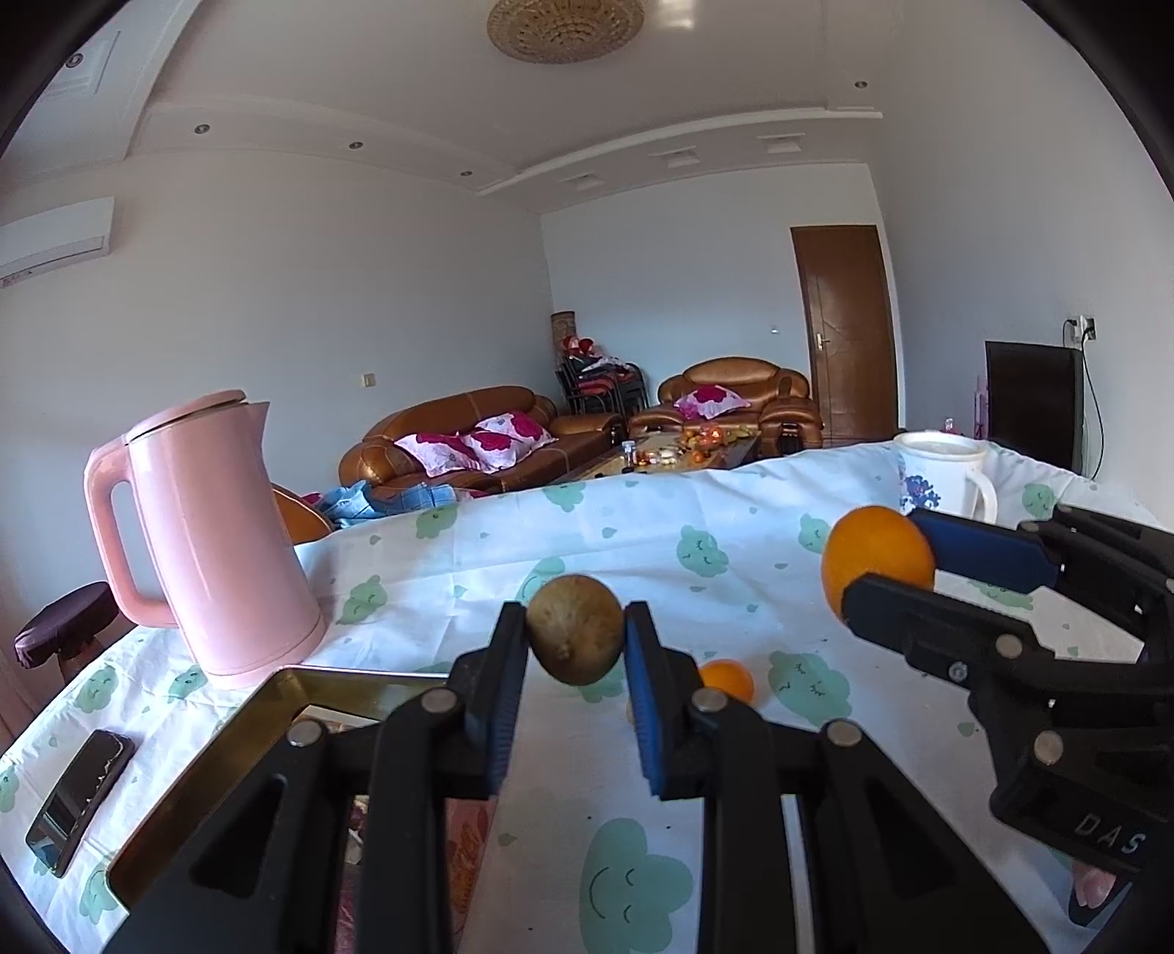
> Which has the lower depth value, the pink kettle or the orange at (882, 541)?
orange
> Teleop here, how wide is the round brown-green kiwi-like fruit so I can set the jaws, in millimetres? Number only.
24
